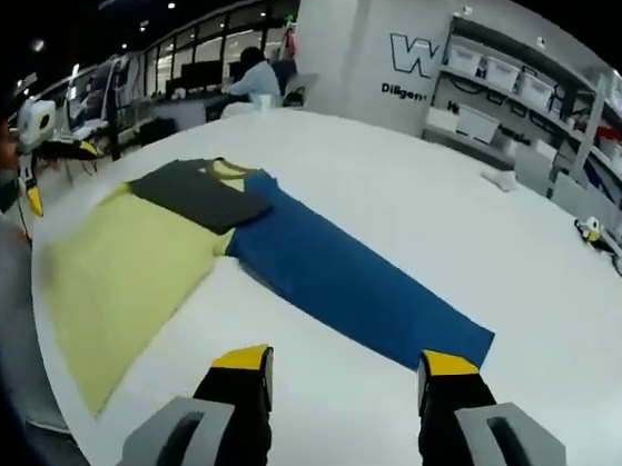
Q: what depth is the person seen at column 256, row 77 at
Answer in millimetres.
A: 1758 millimetres.
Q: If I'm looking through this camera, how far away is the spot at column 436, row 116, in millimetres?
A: 1564 millimetres.
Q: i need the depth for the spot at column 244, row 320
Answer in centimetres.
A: 19.7 centimetres.
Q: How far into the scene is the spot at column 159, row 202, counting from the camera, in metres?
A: 0.335 metres.
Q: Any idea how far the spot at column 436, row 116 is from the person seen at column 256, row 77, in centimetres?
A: 160.3 centimetres.
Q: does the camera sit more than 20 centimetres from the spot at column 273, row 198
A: Yes.
